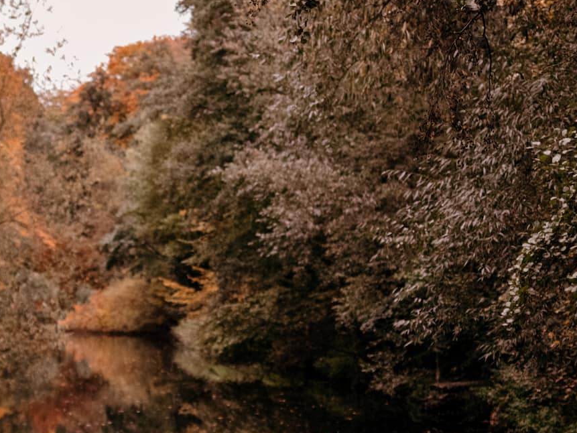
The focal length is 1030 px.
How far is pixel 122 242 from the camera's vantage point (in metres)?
44.1

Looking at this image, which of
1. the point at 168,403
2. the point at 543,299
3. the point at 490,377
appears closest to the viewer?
the point at 543,299

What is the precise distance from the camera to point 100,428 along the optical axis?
21.9 metres

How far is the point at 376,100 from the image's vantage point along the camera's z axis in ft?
46.6

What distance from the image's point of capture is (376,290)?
66.5 ft

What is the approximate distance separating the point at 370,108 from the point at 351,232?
2.78 meters

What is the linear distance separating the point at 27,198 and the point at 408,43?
60.6 ft

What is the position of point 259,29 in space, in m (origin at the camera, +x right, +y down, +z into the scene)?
(-0.62, -3.88, 21.55)

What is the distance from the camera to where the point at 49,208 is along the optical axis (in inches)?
1035

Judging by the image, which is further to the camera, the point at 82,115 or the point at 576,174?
the point at 82,115

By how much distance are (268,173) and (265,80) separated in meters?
3.19

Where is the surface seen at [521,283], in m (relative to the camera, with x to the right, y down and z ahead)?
(1.46, 0.43, 6.73)

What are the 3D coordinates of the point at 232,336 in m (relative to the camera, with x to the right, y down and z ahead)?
(-1.74, 3.69, 31.59)

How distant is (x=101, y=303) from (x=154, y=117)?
597 inches

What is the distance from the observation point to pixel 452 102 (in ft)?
35.3

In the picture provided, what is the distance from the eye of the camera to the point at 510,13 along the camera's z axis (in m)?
9.05

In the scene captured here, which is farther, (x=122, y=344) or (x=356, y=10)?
(x=122, y=344)

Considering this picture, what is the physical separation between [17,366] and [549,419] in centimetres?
991

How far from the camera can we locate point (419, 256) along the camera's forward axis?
12070mm

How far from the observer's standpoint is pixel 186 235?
3882 centimetres

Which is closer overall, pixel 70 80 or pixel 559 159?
pixel 559 159

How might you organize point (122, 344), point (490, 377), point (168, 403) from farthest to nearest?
point (122, 344), point (168, 403), point (490, 377)

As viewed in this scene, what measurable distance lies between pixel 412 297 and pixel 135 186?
84.2ft
